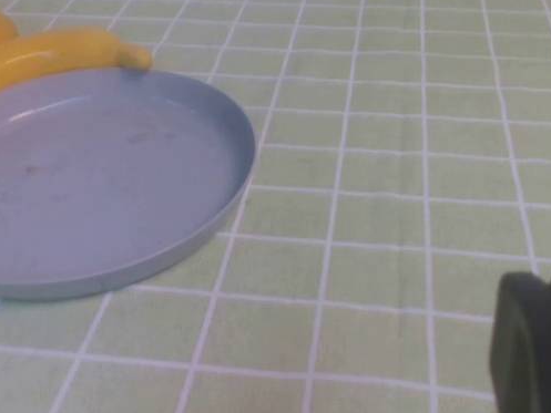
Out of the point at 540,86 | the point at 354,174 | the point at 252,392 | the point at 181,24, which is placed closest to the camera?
the point at 252,392

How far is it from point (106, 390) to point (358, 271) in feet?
0.42

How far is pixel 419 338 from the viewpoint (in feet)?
0.98

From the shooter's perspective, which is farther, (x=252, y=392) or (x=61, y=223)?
(x=61, y=223)

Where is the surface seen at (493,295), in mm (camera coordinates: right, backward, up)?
(103, -317, -42)

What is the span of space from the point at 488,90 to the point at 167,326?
28.5 cm

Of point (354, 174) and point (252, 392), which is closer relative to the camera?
point (252, 392)

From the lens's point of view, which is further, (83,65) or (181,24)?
(181,24)

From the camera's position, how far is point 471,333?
0.981 ft

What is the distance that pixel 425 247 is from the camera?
343 mm

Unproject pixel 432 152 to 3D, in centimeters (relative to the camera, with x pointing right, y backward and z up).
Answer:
(9.6, -40.9, 3.3)

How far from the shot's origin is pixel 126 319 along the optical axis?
31.3cm

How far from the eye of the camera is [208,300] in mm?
320

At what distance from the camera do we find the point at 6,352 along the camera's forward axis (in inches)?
11.89

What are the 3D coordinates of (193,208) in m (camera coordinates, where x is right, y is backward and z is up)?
(-0.045, -0.366, -0.001)

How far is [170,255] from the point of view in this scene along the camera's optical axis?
13.00 inches

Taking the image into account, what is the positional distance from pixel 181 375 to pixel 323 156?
17.3 centimetres

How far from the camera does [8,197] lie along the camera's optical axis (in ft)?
1.23

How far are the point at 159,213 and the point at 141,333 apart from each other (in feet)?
0.26

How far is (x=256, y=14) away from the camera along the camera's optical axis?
0.57 meters

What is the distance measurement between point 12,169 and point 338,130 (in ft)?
0.65

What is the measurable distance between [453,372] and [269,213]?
0.438 feet

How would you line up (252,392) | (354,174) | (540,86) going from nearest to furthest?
(252,392)
(354,174)
(540,86)
